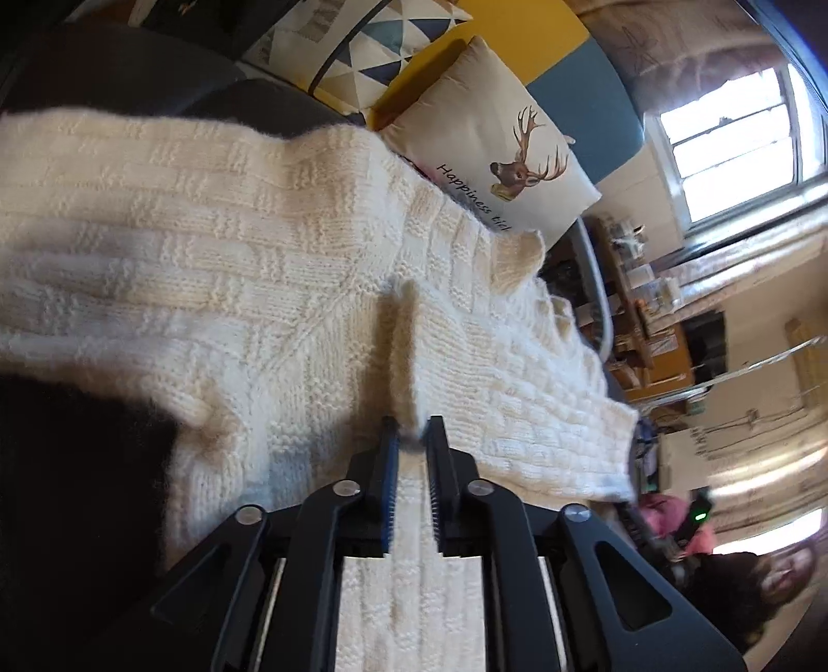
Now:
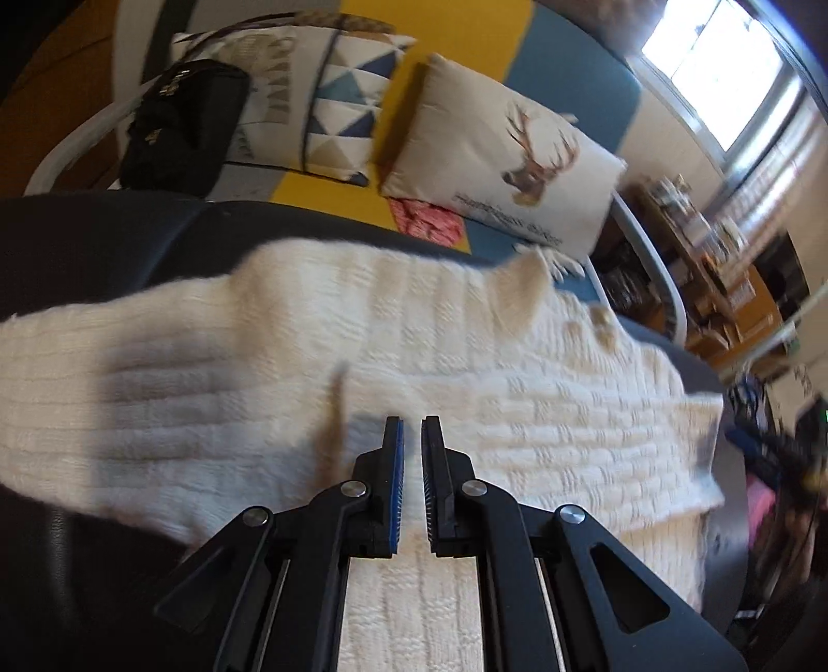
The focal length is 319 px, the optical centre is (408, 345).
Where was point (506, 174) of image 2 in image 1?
[494, 165]
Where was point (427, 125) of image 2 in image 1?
[444, 95]
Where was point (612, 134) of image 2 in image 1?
[599, 168]
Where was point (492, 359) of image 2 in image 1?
[487, 305]
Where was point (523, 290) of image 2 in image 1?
[519, 259]
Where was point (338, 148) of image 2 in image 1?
[353, 83]
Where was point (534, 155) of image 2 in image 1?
[526, 158]
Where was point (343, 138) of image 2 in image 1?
[362, 76]
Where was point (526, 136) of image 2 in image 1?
[526, 139]
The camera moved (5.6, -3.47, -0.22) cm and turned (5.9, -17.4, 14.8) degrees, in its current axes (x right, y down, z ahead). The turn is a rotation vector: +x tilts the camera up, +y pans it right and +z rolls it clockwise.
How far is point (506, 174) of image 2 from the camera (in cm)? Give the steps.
In image 1: (494, 165)
Lens distortion: too large to triangulate
Depth ≈ 51.5 cm
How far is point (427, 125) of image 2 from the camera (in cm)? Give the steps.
In image 1: (444, 95)
Lens distortion: too large to triangulate
Depth ≈ 47.8 cm
